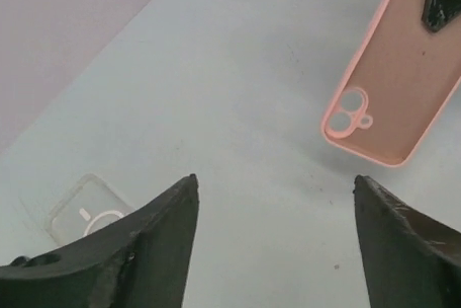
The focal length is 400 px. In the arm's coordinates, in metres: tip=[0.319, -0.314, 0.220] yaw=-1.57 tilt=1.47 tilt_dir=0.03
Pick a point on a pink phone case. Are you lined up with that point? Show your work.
Pink phone case: pixel (405, 71)
Where the gripper would land if lowered straight down: (353, 293)
Error right in the picture ≈ 0.065 m
Error up in the picture ≈ 0.120 m
Picture right, in the arm's axes = (cos(yaw), sin(yaw)) = (cos(-1.57), sin(-1.57)) = (0.001, -1.000)
Picture up, in the arm's axes = (-sin(yaw), cos(yaw)) = (1.000, 0.001)
Move = error right × picture right + error up × picture up = 0.065 × (0.001, -1.000) + 0.120 × (1.000, 0.001) = (0.120, -0.065) m
Target = tip + move = (0.319, -0.314) + (0.120, -0.065) = (0.439, -0.379) m
Length of the move = √(0.120² + (-0.065)²) = 0.136 m
Lined up (within 0.02 m)? 0.136 ≥ 0.02, so no
